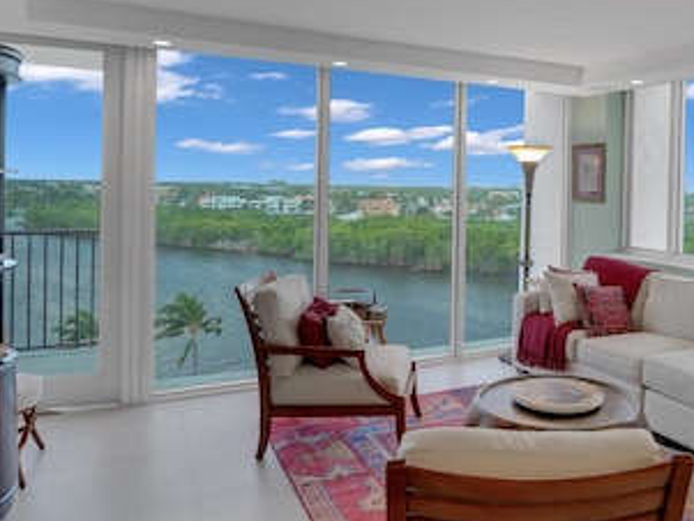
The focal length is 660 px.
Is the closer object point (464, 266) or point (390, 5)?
point (390, 5)

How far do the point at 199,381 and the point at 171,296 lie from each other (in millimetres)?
648

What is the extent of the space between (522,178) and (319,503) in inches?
145

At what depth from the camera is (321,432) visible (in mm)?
4212

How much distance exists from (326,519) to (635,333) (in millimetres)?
2482

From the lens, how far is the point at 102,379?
495 centimetres

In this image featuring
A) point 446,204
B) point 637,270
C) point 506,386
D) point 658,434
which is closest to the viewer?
point 506,386

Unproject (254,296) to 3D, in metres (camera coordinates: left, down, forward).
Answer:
(0.46, 0.18, 3.84)

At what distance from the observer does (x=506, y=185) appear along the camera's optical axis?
5886 mm

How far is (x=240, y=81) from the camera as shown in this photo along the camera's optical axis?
5052mm

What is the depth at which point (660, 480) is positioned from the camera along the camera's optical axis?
1343mm

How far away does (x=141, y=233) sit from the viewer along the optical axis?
4.86 m

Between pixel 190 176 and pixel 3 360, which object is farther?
pixel 190 176

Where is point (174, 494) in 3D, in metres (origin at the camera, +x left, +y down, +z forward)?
(0.76, 1.09, 3.55)

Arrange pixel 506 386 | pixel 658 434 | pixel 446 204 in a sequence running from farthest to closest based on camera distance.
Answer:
1. pixel 446 204
2. pixel 658 434
3. pixel 506 386

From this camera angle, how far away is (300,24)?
4.24m

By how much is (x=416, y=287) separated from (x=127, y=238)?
2.23 meters

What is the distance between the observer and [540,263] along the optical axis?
20.5ft

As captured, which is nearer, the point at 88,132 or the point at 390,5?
the point at 390,5

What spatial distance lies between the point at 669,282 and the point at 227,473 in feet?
9.98

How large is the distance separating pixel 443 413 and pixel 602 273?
1667 millimetres

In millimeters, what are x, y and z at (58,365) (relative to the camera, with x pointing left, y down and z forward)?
(1791, 642, 4942)

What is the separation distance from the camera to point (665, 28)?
12.2 ft
